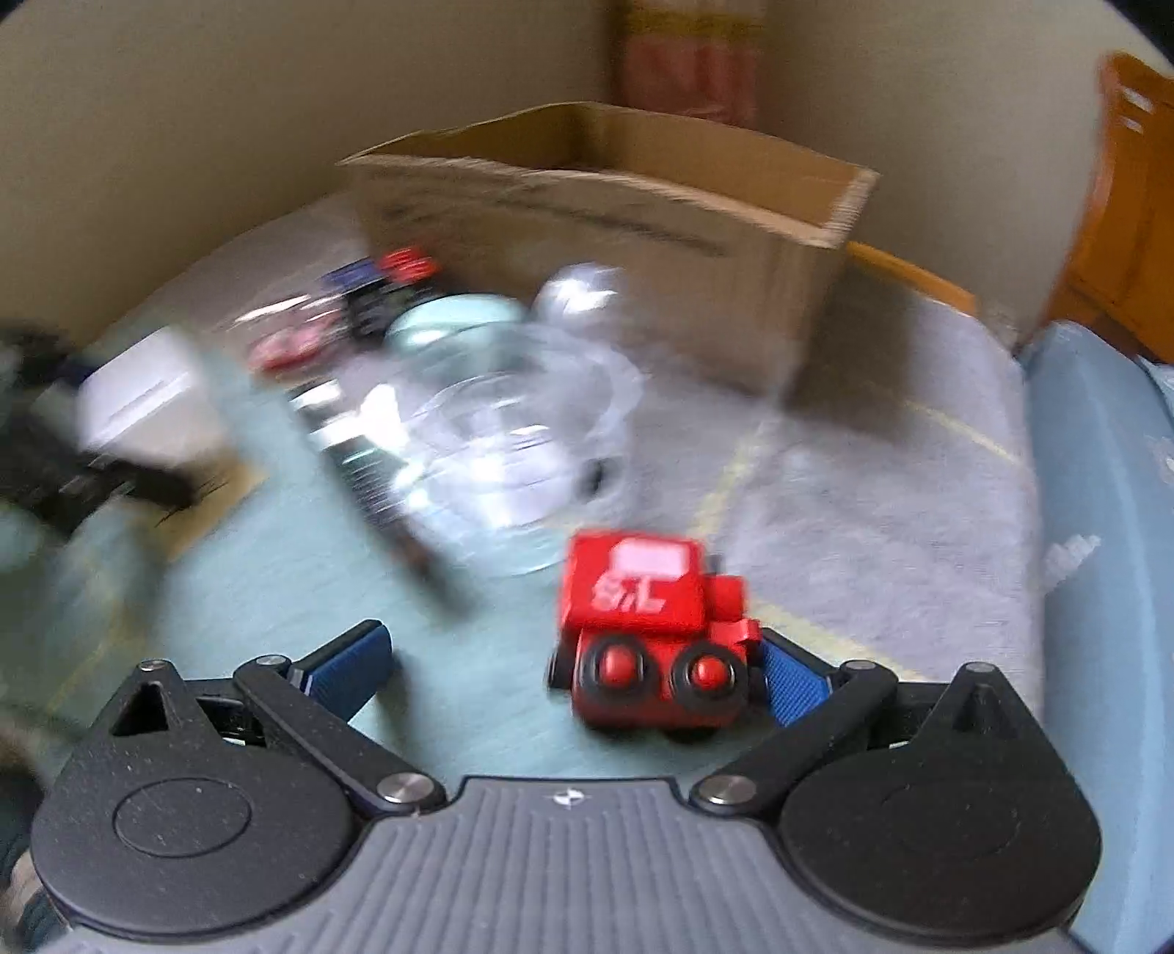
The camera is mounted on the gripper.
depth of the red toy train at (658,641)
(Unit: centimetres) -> Approximately 12.4 centimetres.
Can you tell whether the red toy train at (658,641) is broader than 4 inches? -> Nope.
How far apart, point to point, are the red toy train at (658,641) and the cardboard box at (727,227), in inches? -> About 5.9 inches.
